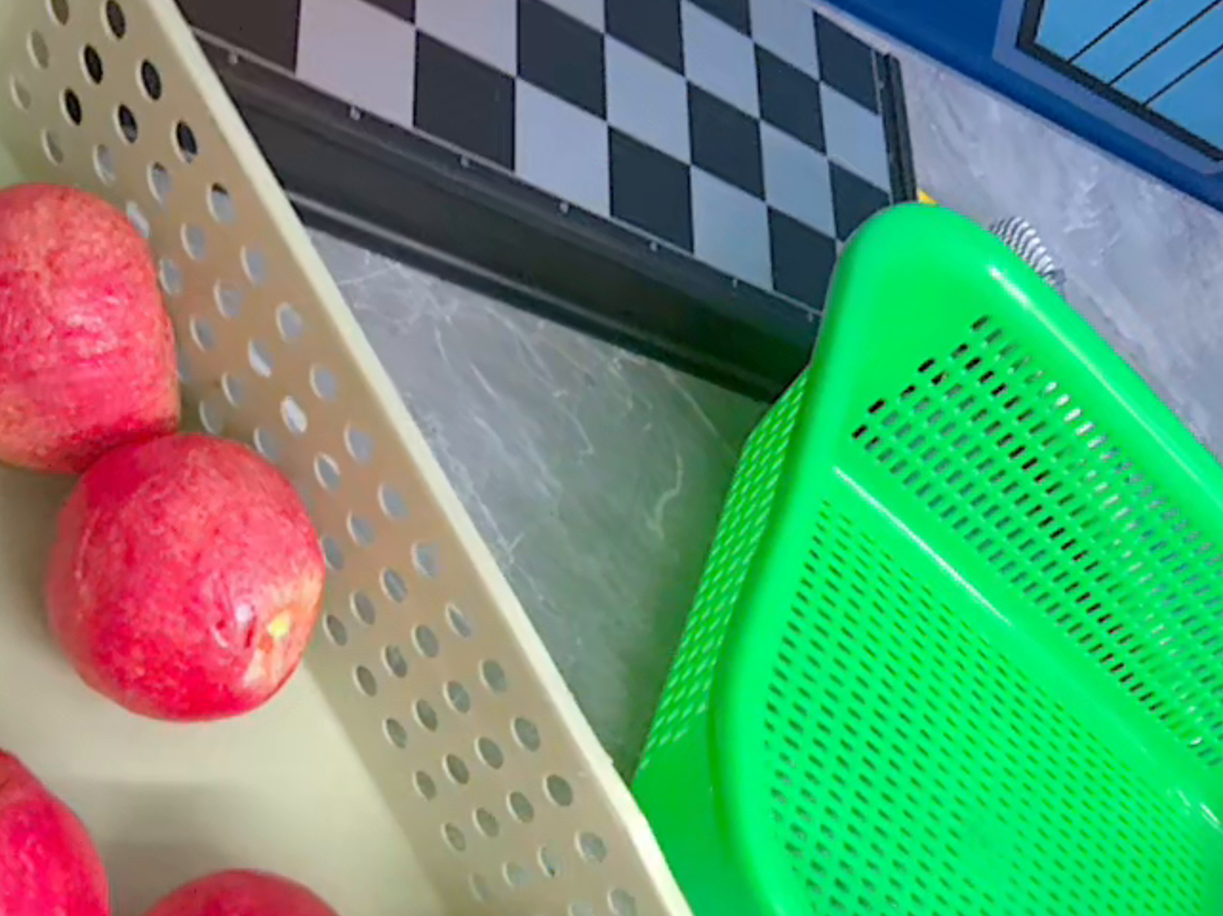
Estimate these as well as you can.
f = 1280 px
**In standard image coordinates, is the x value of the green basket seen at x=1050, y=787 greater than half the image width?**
yes

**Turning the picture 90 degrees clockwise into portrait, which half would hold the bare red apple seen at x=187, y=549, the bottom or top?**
top

